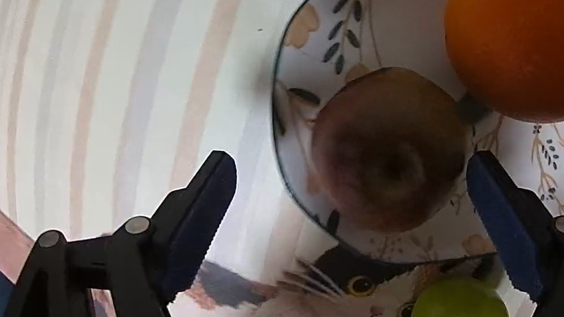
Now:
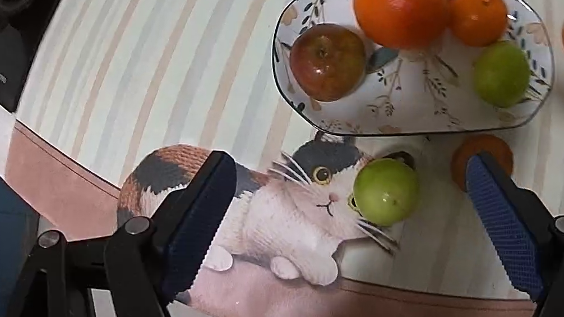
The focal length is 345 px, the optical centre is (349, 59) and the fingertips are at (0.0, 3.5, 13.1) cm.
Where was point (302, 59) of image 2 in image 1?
[358, 178]
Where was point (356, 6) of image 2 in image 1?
[450, 25]
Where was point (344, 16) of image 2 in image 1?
[410, 22]
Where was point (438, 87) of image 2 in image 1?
[549, 154]
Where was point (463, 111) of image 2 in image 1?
out of view
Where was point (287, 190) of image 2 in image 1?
[309, 304]
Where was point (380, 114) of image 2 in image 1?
[464, 209]
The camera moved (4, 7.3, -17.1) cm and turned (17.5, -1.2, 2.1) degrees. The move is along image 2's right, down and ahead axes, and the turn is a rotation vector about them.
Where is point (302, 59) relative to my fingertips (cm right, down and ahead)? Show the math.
In image 1: (358, 178)
Lens distortion: small
With the camera's turn undone = (358, 178) rotated by (-17.5, 1.2, -2.1) degrees = (375, 314)
Disparity in y = 314 - 59 = 255 px
Pixels from centre = 314 - 59 = 255 px
Depth = (focal length · move down - pixels from centre · move ahead) / disparity = (345 · 7.3 - 255 · (-17.1)) / 255 = (2518.5 - (-4360.5)) / 255 = 6879 / 255 = 27.0 cm
Right of the camera = (x - centre x) · depth / focal length = (302 - 349) · 27.0 / 345 = -3.7 cm
Down from the camera = (y - centre y) · depth / focal length = (59 - 59) · 27.0 / 345 = 0.0 cm
From the fingertips = (right, down, depth) - fingertips = (-3.7, 0.0, 27.0) - (0.0, 3.5, 13.1) = (-3.7, -3.5, 13.9) cm
Is that point where the fingertips would close? no
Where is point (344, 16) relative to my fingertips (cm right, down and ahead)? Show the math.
In image 1: (410, 22)
Lens distortion: small
With the camera's turn undone = (410, 22) rotated by (-17.5, 1.2, -2.1) degrees = (419, 126)
Disparity in y = 126 - 16 = 110 px
Pixels from centre = 126 - 59 = 67 px
Depth = (focal length · move down - pixels from centre · move ahead) / disparity = (345 · 7.3 - 67 · (-17.1)) / 110 = (2518.5 - (-1145.7)) / 110 = 3664.2 / 110 = 33.3 cm
Right of the camera = (x - centre x) · depth / focal length = (344 - 349) · 33.3 / 345 = -0.5 cm
Down from the camera = (y - centre y) · depth / focal length = (16 - 59) · 33.3 / 345 = -4.2 cm
From the fingertips = (right, down, depth) - fingertips = (-0.5, -4.2, 33.3) - (0.0, 3.5, 13.1) = (-0.5, -7.7, 20.2) cm
Is that point where the fingertips would close? no
